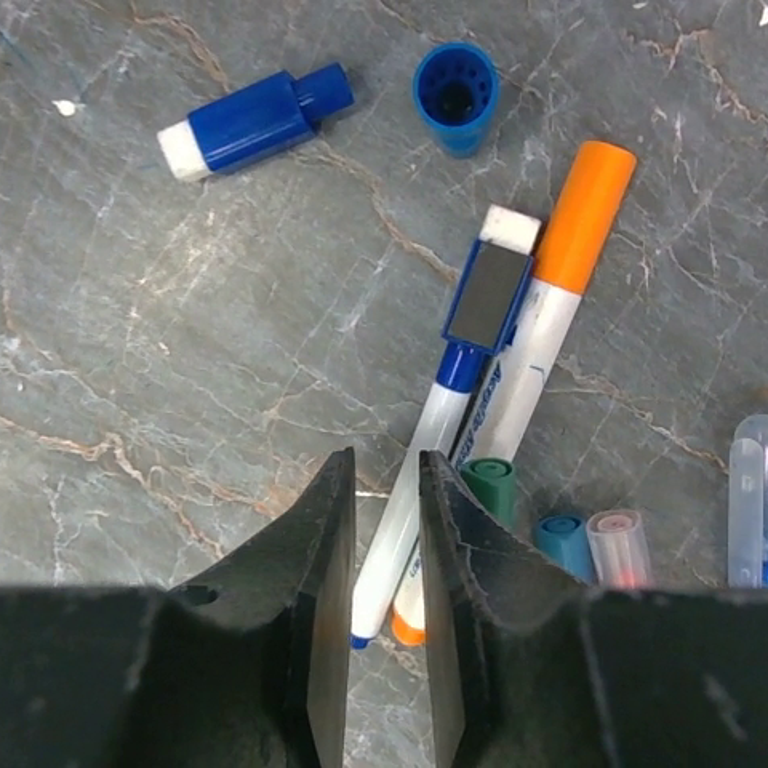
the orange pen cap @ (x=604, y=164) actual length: 3.0 cm
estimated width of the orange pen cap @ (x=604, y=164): 1.3 cm
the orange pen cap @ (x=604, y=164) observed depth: 14.0 cm
